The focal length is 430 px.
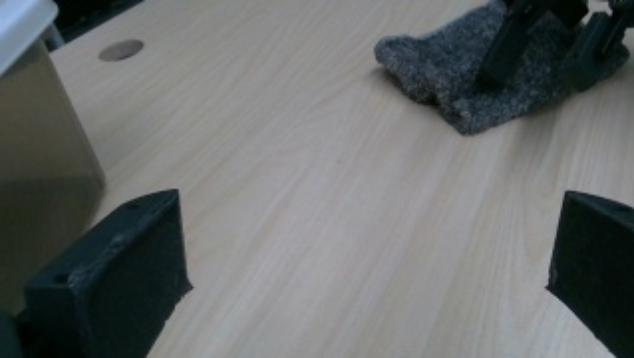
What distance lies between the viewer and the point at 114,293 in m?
0.07

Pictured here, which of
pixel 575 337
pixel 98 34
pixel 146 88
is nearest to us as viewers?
pixel 575 337

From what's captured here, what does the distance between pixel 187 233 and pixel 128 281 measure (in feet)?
0.69

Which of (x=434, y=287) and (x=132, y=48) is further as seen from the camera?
(x=132, y=48)

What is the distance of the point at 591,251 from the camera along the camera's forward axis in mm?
83

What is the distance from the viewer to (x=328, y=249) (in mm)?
255

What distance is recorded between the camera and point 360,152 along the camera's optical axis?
314 mm

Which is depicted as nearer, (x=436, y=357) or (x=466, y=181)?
(x=436, y=357)

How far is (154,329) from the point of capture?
8.1 cm

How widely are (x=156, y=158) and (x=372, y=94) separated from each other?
0.18 m

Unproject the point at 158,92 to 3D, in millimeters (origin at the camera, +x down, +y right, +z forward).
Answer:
(-80, -148, 406)

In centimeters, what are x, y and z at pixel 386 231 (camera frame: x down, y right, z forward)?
(3.2, 4.2, 25.9)

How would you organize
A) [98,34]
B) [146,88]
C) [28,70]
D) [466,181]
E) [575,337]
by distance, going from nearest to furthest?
1. [575,337]
2. [28,70]
3. [466,181]
4. [146,88]
5. [98,34]

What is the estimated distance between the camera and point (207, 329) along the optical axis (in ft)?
0.75

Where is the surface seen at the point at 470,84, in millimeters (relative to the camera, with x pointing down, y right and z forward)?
(-70, 115, 319)

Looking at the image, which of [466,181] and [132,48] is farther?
[132,48]

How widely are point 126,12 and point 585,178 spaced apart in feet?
1.81

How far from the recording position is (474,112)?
30.8 cm

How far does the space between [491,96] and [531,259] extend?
0.449 feet

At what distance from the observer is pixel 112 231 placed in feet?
0.25

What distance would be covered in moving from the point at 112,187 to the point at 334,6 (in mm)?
323

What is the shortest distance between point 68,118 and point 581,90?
1.029 ft

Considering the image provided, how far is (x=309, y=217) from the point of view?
0.899 feet
